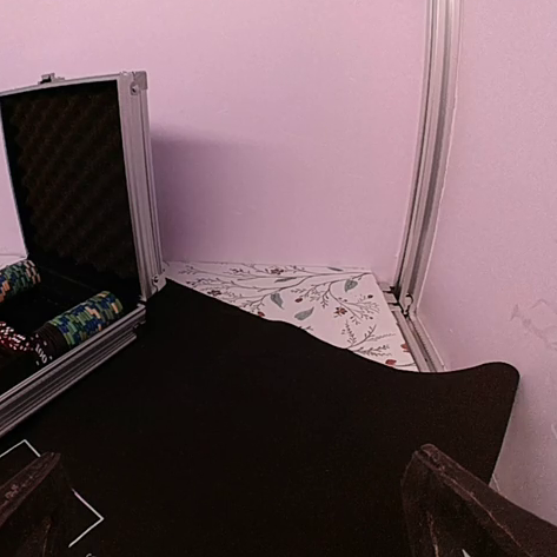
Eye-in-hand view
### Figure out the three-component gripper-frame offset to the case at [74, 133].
Move the gripper 142 mm to the left, 60 mm up and 287 mm forward.

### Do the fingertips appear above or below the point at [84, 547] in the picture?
The fingertips appear above the point at [84, 547] in the picture.

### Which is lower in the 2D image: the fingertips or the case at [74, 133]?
In the 2D image, the fingertips appear lower than the case at [74, 133].

